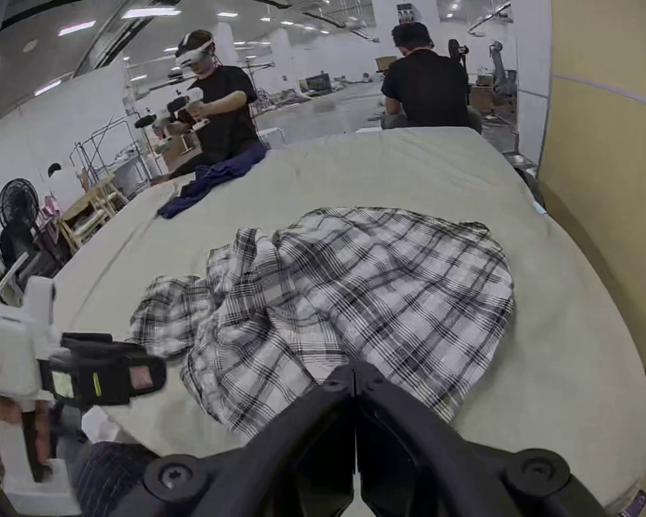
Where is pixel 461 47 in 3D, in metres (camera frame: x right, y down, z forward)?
(1.633, -2.667, 2.187)

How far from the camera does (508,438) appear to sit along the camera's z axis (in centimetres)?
14.8

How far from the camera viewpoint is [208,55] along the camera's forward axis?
44.71 inches

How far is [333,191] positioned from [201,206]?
0.485 meters

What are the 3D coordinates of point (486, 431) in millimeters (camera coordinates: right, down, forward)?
(137, 153, 161)

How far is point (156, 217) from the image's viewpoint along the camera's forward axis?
2.949 feet

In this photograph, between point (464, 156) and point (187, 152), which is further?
point (187, 152)

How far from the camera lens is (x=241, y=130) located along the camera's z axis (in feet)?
4.543

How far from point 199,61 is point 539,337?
1827 millimetres

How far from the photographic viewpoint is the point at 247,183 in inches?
33.23

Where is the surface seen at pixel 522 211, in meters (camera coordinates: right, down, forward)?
(0.381, -0.091, 0.393)

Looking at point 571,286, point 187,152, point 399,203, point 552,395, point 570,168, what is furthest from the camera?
point 187,152

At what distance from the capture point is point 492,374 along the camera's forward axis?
20.1 centimetres

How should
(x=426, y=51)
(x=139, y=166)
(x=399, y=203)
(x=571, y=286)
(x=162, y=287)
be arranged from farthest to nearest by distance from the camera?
(x=139, y=166), (x=426, y=51), (x=399, y=203), (x=162, y=287), (x=571, y=286)

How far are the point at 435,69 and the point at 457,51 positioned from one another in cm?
226.9

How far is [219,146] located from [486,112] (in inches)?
145.39

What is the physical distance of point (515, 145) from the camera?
1.494 m

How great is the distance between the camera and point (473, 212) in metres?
0.424

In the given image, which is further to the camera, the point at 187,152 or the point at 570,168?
the point at 187,152

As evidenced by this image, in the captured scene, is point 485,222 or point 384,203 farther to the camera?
point 384,203

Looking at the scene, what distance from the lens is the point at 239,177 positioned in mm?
942

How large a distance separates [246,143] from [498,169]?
132.0cm

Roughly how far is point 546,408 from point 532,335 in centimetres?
8.8
